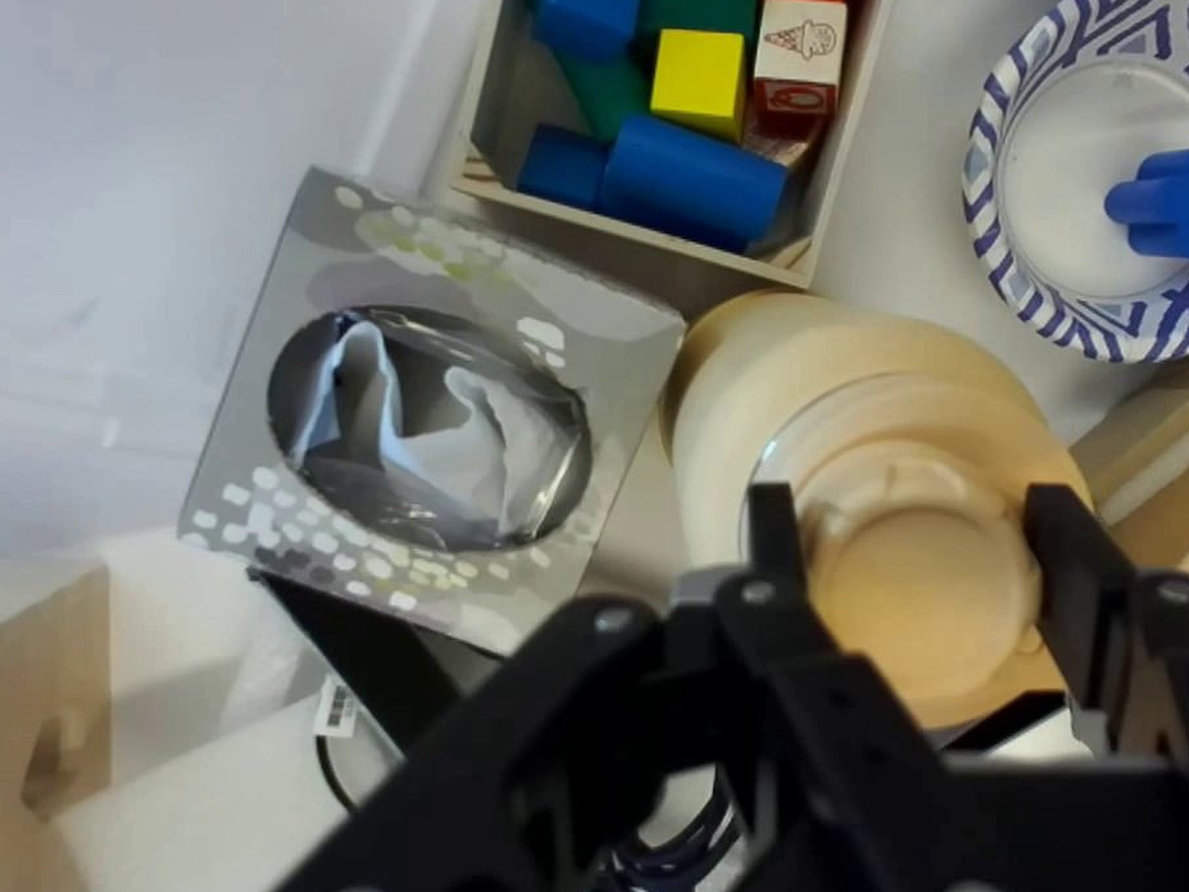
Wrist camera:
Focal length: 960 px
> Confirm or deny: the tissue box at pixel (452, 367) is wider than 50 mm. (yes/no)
Yes.
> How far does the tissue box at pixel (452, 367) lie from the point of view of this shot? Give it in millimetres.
262 mm.
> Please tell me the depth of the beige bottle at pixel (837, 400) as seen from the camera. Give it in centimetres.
18.5 cm.
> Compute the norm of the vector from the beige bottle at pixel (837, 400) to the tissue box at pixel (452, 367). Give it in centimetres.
12.3 cm.
